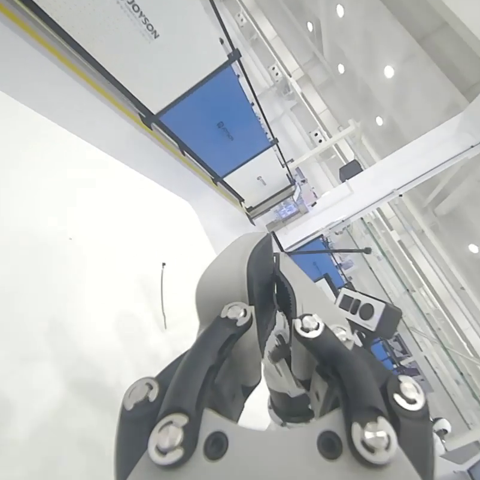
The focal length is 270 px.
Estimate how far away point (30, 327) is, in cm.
24.0
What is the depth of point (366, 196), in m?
3.270
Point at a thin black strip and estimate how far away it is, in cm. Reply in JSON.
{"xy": [233, 57], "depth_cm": 213.5}
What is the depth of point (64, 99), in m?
1.452
